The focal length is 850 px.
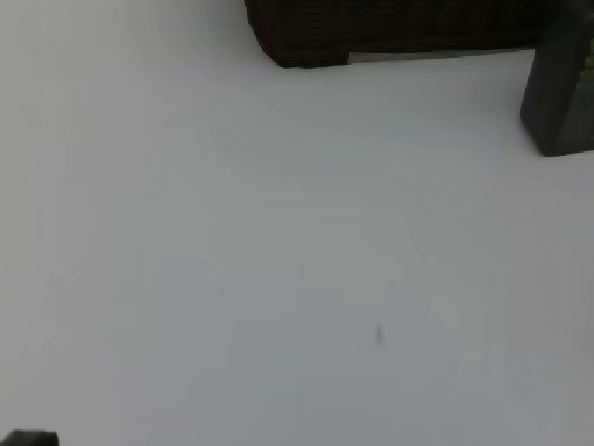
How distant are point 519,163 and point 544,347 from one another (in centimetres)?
12.7

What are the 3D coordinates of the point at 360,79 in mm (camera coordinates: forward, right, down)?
(560, 42, -94)

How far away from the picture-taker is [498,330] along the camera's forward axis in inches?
17.22

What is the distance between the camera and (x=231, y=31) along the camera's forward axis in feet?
1.94

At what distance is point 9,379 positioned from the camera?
1.375 feet

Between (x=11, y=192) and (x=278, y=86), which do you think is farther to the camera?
(x=278, y=86)

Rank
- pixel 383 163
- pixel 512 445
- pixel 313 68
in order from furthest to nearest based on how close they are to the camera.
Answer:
1. pixel 313 68
2. pixel 383 163
3. pixel 512 445

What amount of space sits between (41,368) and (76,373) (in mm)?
18

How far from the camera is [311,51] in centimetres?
55.0

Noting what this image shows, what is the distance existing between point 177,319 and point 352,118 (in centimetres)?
17.8

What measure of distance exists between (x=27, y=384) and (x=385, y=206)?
21.6cm

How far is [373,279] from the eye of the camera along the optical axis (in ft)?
1.50

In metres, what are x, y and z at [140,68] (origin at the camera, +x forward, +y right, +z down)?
(0.567, -0.103, -0.102)

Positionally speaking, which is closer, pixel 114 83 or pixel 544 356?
pixel 544 356

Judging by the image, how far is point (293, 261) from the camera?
46.5 cm

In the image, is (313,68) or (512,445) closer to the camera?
(512,445)

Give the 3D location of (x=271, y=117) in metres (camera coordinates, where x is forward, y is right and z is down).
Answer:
(0.537, -0.016, -0.067)

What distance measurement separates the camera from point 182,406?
40.9 centimetres

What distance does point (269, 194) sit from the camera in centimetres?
49.6

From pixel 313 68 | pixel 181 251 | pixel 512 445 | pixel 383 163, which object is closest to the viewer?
pixel 512 445

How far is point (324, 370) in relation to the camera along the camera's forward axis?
0.42m

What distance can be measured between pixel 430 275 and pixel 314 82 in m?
0.17

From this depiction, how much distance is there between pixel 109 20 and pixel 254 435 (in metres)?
0.33
